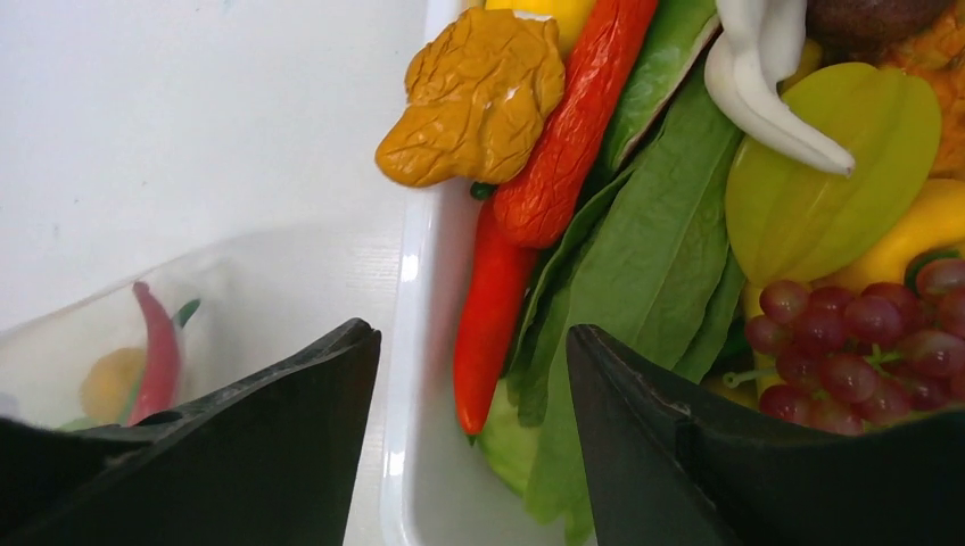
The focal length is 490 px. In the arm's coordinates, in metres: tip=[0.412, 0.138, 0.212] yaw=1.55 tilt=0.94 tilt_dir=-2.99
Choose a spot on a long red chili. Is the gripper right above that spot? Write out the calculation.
Long red chili: at (504, 262)
Where the gripper would land: (512, 319)
Offset right in the picture ≈ -0.006 m
Offset up in the picture ≈ 0.027 m
Picture right, in the arm's axes = (cos(yaw), sin(yaw)) = (cos(1.55), sin(1.55)) = (0.021, 1.000)
Picture up, in the arm's axes = (-sin(yaw), cos(yaw)) = (-1.000, 0.021)
Move = offset right · picture right + offset up · picture up = -0.006 · (0.021, 1.000) + 0.027 · (-1.000, 0.021) = (-0.027, -0.005) m
Goal = tip + move = (0.412, 0.138) + (-0.027, -0.005) = (0.385, 0.133) m
Distance to move = √((-0.027)² + (-0.005)²) = 0.027 m
Lined up (within 0.02 m)? 0.027 ≥ 0.02, so no
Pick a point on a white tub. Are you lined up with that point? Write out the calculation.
White tub: at (451, 506)
Where the gripper would land: (512, 319)
Offset right in the picture ≈ -0.030 m
Offset up in the picture ≈ -0.090 m
Picture right, in the arm's axes = (cos(yaw), sin(yaw)) = (cos(1.55), sin(1.55)) = (0.021, 1.000)
Picture up, in the arm's axes = (-sin(yaw), cos(yaw)) = (-1.000, 0.021)
Move = offset right · picture right + offset up · picture up = -0.030 · (0.021, 1.000) + (-0.090) · (-1.000, 0.021) = (0.089, -0.032) m
Goal = tip + move = (0.412, 0.138) + (0.089, -0.032) = (0.501, 0.106) m
Distance to move = √(0.089² + (-0.032)²) = 0.095 m
Lined up (within 0.02 m)? 0.095 ≥ 0.02, so no
